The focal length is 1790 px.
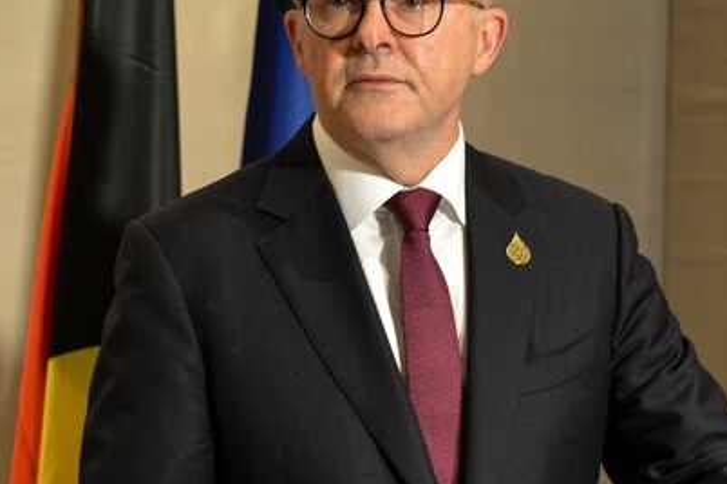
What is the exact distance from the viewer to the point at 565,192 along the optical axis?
215 centimetres

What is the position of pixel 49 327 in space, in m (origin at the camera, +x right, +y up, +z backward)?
(-0.52, -0.14, -2.96)

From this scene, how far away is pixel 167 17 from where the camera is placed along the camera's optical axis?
301 centimetres

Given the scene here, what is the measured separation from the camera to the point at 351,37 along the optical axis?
1.98 meters

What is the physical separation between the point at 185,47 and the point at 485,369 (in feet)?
6.57

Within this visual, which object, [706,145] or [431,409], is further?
[706,145]

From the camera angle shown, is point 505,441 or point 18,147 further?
point 18,147

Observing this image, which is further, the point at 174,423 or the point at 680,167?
the point at 680,167

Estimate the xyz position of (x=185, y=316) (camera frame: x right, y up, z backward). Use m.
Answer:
(-0.19, -0.08, -1.94)

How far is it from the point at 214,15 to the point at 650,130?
1.19m

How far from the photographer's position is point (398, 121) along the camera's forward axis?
1981 mm

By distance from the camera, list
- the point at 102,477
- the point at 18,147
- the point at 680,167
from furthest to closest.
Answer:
the point at 680,167, the point at 18,147, the point at 102,477

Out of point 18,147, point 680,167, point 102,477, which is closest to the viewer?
point 102,477

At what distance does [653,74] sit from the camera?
439 cm

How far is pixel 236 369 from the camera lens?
76.0 inches

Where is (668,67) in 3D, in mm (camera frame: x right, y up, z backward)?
(749, 428, -4401)

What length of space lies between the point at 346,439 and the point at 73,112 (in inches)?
49.0

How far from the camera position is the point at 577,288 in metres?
2.06

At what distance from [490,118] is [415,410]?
2.31 meters

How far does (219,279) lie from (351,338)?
16cm

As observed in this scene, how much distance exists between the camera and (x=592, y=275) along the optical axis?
209cm

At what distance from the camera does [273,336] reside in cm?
195

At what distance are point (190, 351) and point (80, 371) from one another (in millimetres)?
1024
